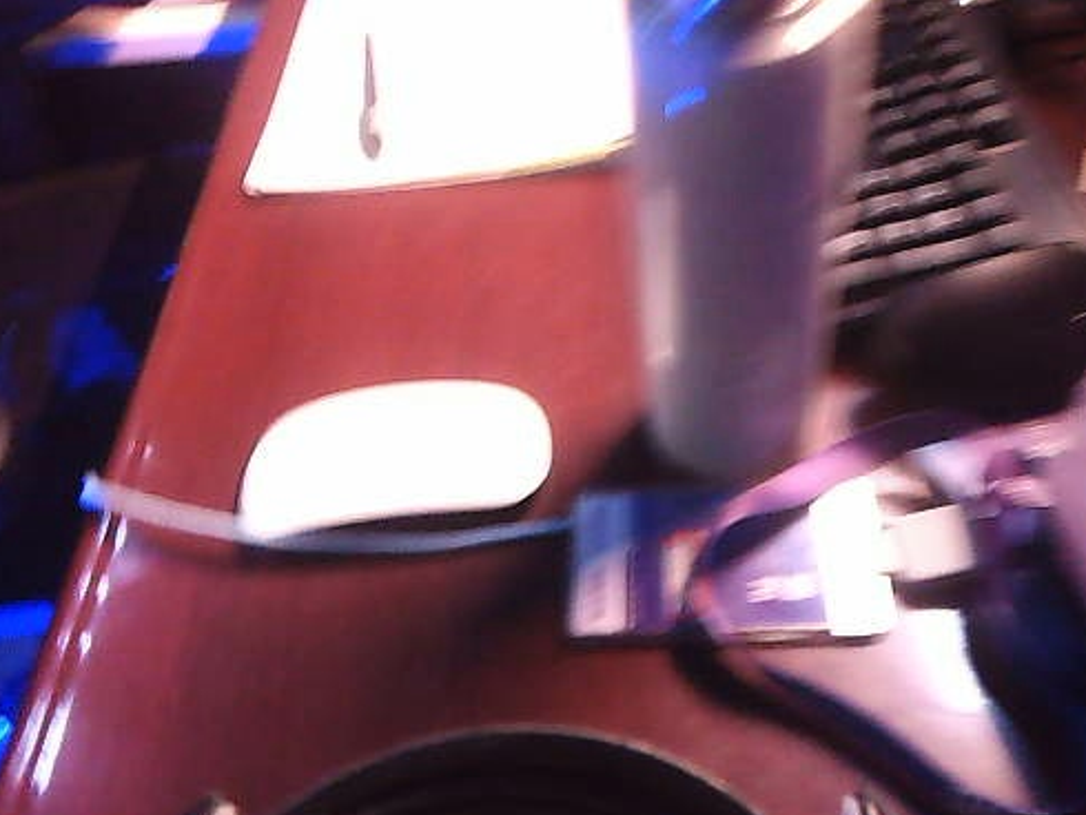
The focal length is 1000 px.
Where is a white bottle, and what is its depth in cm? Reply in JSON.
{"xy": [752, 1], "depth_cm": 24.3}
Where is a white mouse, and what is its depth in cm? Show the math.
Location: (428, 446)
Edge pixels: (245, 472), (548, 432)
Size in the image = sqrt((548 - 245)^2 + (472 - 432)^2) = 306 px
Physical size ≈ 11.5 cm
Depth = focal length * physical size / size in the image = 1000 * 11.5 / 306 = 37.6 cm
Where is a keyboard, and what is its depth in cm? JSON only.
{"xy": [960, 184], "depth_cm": 43.1}
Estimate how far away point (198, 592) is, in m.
0.35
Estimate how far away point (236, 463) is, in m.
0.40
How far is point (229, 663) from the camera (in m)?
0.34
